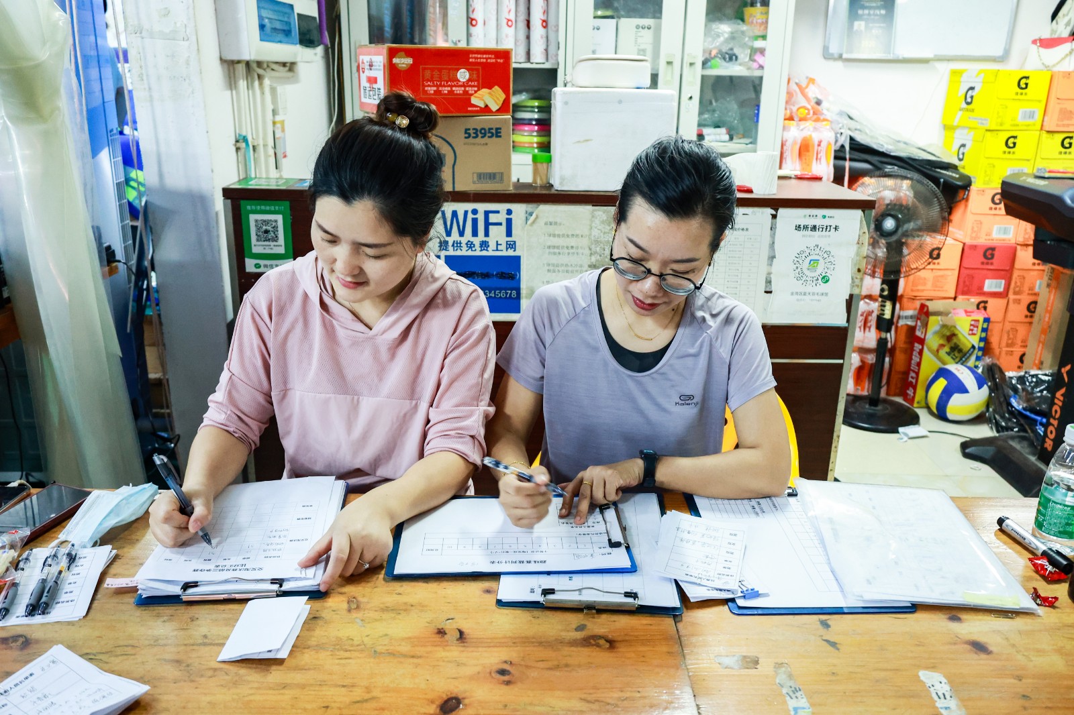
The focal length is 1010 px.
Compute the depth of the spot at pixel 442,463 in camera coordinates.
141cm
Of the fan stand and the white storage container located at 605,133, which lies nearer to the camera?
the white storage container
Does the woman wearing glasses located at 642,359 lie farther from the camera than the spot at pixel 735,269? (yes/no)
no
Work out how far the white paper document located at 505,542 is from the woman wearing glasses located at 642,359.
40cm
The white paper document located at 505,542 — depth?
131cm
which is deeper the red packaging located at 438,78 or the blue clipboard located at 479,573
the red packaging
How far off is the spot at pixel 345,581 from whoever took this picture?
125cm
